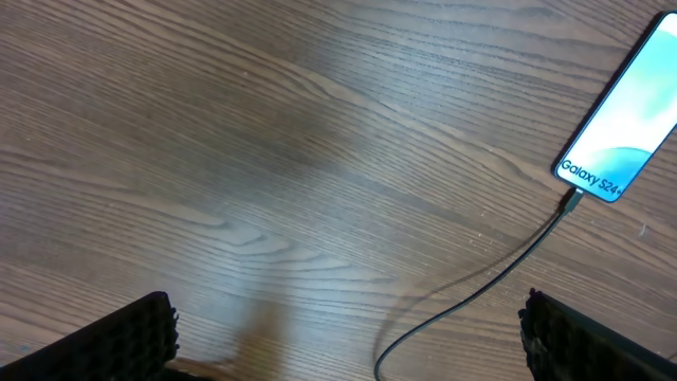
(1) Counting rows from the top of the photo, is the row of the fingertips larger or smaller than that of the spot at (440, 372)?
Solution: smaller
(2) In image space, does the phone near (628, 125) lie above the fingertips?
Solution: yes
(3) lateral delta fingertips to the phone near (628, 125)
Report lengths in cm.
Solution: 26.3 centimetres to the right
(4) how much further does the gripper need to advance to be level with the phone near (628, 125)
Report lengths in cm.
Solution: around 23.3 centimetres
